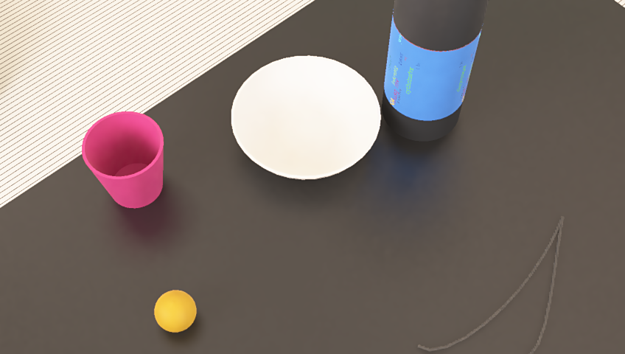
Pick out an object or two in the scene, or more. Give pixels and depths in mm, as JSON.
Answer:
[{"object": "bowl", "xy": [306, 117], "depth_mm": 964}]

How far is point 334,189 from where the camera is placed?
92.1 centimetres

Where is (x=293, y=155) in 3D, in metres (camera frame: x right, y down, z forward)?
(-0.020, -0.023, 0.938)

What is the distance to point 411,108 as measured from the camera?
2.976ft

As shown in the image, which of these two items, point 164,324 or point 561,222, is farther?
point 561,222

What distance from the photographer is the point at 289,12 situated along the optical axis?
2158 millimetres

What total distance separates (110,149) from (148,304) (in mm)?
170

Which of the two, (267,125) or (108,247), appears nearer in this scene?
(108,247)

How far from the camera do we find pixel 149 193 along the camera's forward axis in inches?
35.05

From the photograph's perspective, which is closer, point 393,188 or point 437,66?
point 437,66

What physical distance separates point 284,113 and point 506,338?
1.123ft

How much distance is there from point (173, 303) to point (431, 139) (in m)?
0.338

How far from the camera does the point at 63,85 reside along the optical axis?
80.24 inches

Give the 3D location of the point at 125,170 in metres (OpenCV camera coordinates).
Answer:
(-0.201, -0.007, 0.928)

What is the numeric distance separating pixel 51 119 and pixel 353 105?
1.215 m

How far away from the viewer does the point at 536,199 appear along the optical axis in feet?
3.003

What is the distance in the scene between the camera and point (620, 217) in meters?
0.904

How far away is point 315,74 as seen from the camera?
3.184 ft
